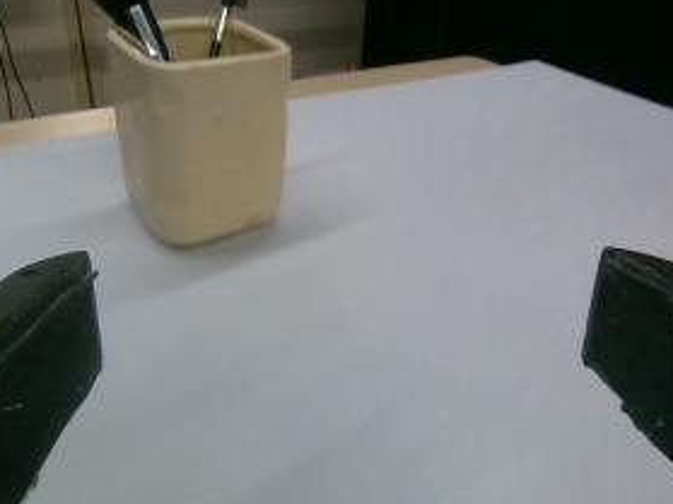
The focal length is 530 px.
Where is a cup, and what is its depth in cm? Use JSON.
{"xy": [201, 131], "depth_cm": 26.0}
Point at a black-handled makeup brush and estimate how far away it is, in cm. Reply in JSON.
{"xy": [121, 1], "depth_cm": 27.1}
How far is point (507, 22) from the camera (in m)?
1.293
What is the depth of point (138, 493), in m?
0.187
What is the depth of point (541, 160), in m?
0.436
